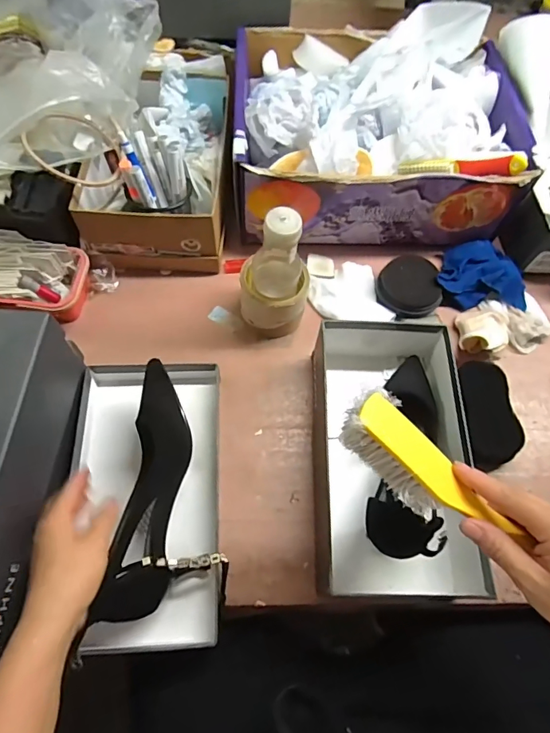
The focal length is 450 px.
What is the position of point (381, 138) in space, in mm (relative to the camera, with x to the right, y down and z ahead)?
(153, -329, 647)

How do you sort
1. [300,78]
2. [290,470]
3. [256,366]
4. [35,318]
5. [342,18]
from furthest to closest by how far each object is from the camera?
1. [342,18]
2. [300,78]
3. [256,366]
4. [290,470]
5. [35,318]

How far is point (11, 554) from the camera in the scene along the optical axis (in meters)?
0.383

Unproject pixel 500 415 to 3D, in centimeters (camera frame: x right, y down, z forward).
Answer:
(27.5, 6.0, 54.7)

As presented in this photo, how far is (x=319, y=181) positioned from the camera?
0.564 meters

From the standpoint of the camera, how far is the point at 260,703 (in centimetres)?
44.8

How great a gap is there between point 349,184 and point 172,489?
16.82 inches

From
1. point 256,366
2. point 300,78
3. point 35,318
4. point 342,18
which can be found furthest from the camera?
point 342,18

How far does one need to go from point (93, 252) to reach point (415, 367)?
1.513 ft

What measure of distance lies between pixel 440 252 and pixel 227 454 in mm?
443

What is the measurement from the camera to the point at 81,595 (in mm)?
350

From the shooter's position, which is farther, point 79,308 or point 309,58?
point 309,58

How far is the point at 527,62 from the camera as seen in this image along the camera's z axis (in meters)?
0.629

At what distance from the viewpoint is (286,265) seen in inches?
21.54

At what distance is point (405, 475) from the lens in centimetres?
34.3

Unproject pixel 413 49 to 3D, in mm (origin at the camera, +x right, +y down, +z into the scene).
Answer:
(189, -432, 611)

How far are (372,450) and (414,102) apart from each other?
1.634 feet

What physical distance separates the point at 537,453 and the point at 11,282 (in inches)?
27.79

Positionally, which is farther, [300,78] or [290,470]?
[300,78]

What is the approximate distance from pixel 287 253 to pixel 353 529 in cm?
32.6

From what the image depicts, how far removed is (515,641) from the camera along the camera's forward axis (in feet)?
1.636

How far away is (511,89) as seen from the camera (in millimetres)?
634

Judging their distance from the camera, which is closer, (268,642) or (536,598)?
(536,598)
